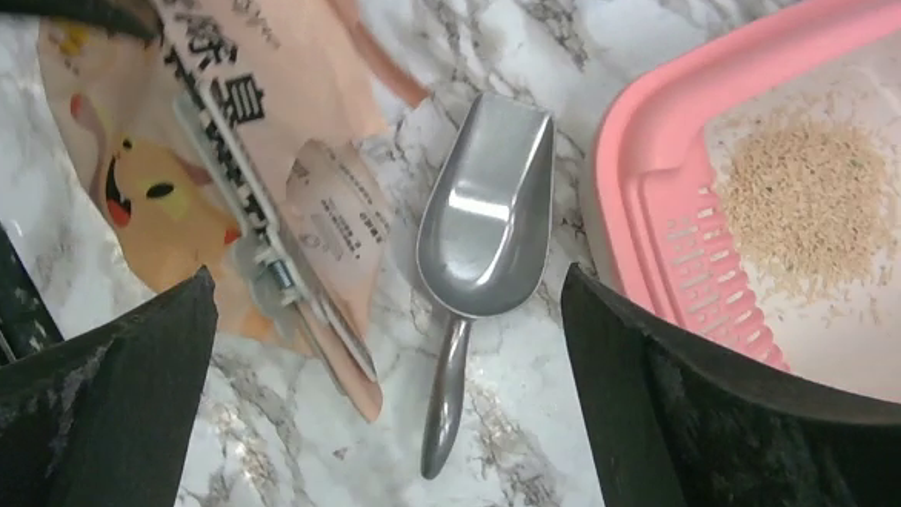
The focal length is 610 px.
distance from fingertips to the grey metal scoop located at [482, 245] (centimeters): 25.3
